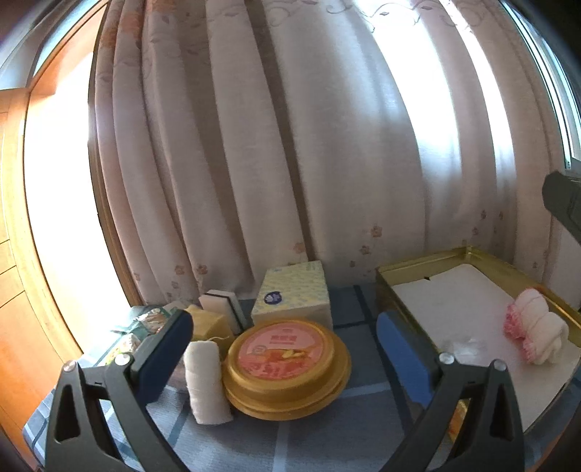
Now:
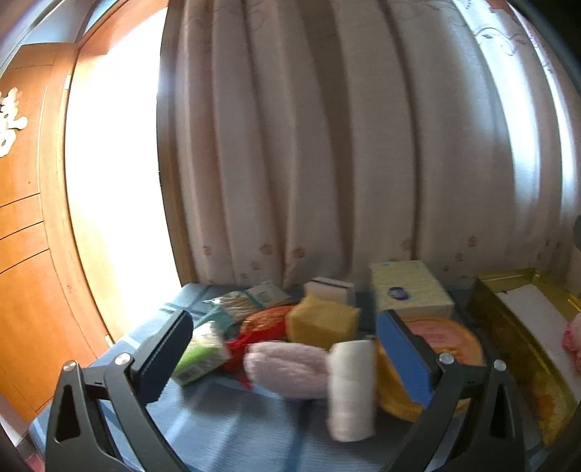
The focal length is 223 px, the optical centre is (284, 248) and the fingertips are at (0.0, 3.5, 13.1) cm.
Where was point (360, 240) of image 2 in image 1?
[251, 250]
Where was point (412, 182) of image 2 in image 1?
[291, 187]
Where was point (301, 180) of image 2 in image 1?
[186, 208]
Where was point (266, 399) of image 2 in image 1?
[167, 391]
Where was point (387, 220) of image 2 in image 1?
[273, 229]
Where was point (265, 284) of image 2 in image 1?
[179, 300]
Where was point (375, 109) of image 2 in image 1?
[242, 127]
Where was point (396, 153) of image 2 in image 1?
[267, 164]
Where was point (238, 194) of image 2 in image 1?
[148, 226]
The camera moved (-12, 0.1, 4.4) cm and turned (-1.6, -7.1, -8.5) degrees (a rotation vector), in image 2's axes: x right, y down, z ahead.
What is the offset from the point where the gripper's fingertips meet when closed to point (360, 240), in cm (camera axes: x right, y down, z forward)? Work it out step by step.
Same point in image 1: (251, 250)
Lens distortion: small
Without the rotation = (251, 250) rotated by (1.6, 7.1, 8.5) degrees = (279, 241)
Parallax in x = 279 − 360 = -81 px
Pixels from centre = 279 − 284 = -5 px
Depth = (focal length × move right − pixels from centre × move ahead) ÷ parallax = (223 × (-12) − (-5) × 4.4) ÷ (-81) = (-2676 − (-22)) ÷ (-81) = -2654 ÷ (-81) = 32.8 cm
Right of the camera ≈ 11.6 cm
Down from the camera ≈ -1.2 cm
Offset = (right, down, depth) − fingertips = (11.6, -1.2, 32.8) − (0.0, 3.5, 13.1) = (11.6, -4.7, 19.7) cm
Between the fingers? no
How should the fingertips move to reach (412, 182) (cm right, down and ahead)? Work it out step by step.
Same point in image 1: (291, 187)
Lens distortion: too large to triangulate
Depth by eye ≈ 26.4 cm
Right of the camera ≈ 17.9 cm
Down from the camera ≈ -9.3 cm
Offset = (right, down, depth) − fingertips = (17.9, -9.3, 26.4) − (0.0, 3.5, 13.1) = (17.9, -12.8, 13.3) cm
Between the fingers? no
